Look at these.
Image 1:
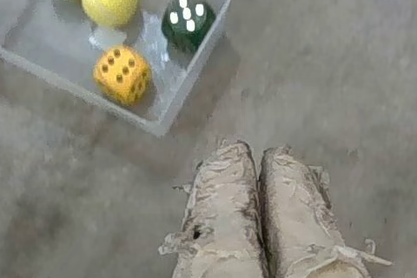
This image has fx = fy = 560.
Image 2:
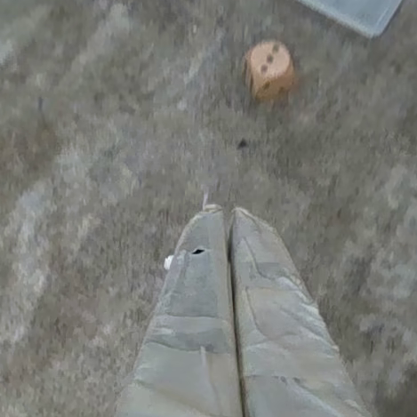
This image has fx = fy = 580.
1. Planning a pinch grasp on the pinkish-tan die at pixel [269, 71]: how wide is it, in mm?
About 55 mm
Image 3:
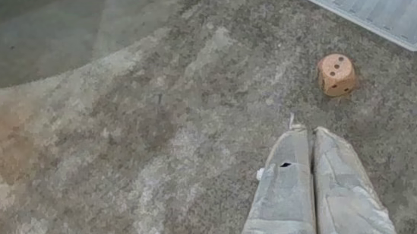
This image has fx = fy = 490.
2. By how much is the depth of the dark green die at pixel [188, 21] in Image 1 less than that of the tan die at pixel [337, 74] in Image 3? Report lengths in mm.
102 mm
